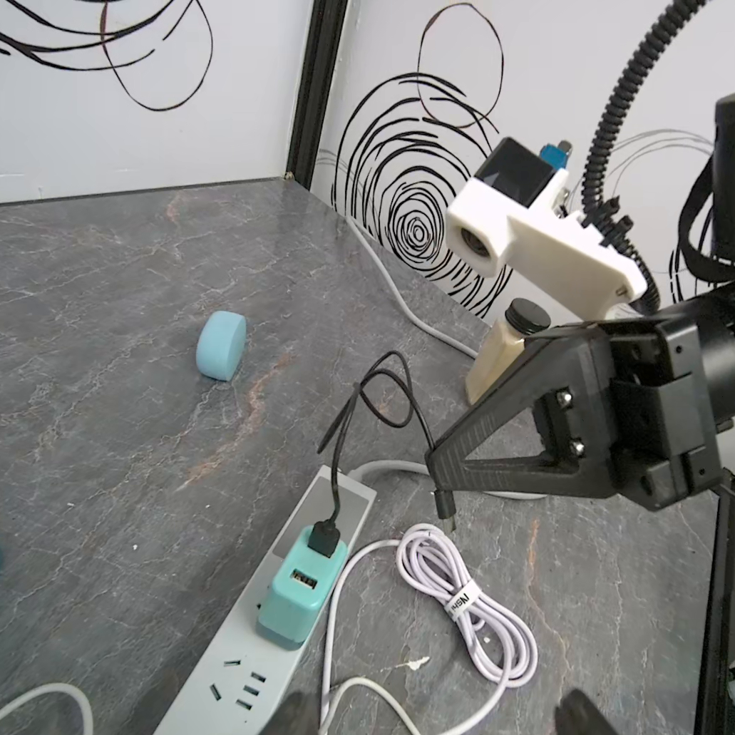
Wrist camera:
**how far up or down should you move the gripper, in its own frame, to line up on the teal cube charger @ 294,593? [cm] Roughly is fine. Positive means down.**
7

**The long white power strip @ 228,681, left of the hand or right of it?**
left

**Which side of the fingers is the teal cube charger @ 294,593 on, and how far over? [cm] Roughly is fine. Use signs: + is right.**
-6

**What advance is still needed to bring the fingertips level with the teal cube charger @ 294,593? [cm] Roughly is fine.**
10

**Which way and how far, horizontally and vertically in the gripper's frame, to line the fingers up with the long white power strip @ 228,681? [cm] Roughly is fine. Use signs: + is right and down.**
[-10, 11]

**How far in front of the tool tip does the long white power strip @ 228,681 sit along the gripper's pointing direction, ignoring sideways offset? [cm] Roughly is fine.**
9

